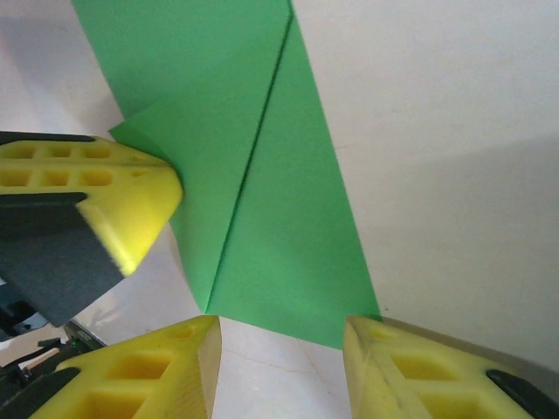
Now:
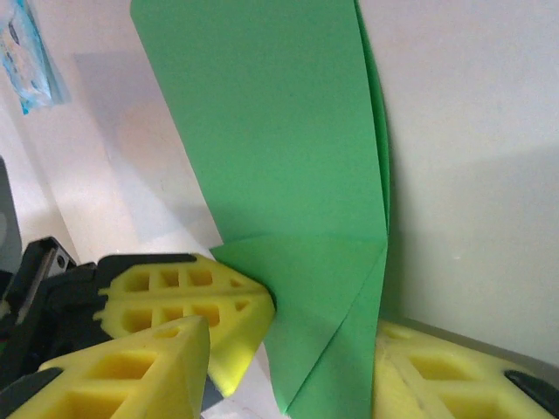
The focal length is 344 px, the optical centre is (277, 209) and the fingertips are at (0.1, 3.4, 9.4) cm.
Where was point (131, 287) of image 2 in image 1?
[12, 155]
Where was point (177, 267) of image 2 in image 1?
[71, 144]
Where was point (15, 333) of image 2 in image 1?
out of view
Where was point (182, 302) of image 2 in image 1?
[69, 167]
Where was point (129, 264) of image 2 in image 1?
[14, 139]
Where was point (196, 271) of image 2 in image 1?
[91, 148]
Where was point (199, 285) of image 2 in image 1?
[93, 157]
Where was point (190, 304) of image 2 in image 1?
[79, 169]
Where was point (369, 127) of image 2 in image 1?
out of view
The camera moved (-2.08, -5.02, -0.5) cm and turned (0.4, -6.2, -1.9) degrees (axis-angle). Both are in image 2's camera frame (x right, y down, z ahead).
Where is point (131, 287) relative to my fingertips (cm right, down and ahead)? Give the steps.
Same point in image 1: (12, 155)
Lens distortion: small
With the camera's turn undone = (12, 155) rotated by (-0.4, 6.2, 1.9) degrees = (69, 154)
Shift in y = 154 - 287 = -133 px
Pixels from centre = 154 - 209 = -55 px
Depth = (focal length * move down - pixels from centre * move ahead) / shift = (344 * (-5.02) - (-55) * (-0.5)) / (-133) = (-1726.88 - 27.5) / (-133) = -1754.38 / (-133) = 13.2 cm
Right of the camera = (x - centre x) * depth / focal length = (131 - 277) * 13.2 / 344 = -5.6 cm
Down from the camera = (y - centre y) * depth / focal length = (287 - 209) * 13.2 / 344 = 3.0 cm
Offset = (right, down, depth) - fingertips = (-5.6, 3.0, 13.2) - (0.1, 3.4, 9.4) = (-5.7, -0.4, 3.8) cm
Would closing now pinch that exact spot? no
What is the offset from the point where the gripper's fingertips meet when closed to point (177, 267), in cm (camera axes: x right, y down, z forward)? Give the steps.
Same point in image 1: (71, 144)
Lens distortion: small
With the camera's turn undone = (71, 144) rotated by (-0.4, 6.2, 1.9) degrees = (121, 144)
Shift in y = 144 - 267 = -123 px
Pixels from centre = 144 - 209 = -65 px
Depth = (focal length * move down - pixels from centre * move ahead) / shift = (344 * (-5.02) - (-65) * (-0.5)) / (-123) = (-1726.88 - 32.5) / (-123) = -1759.38 / (-123) = 14.3 cm
Right of the camera = (x - centre x) * depth / focal length = (177 - 277) * 14.3 / 344 = -4.2 cm
Down from the camera = (y - centre y) * depth / focal length = (267 - 209) * 14.3 / 344 = 2.4 cm
Offset = (right, down, depth) - fingertips = (-4.2, 2.4, 14.3) - (0.1, 3.4, 9.4) = (-4.3, -1.0, 4.9) cm
Would closing now pinch that exact spot? no
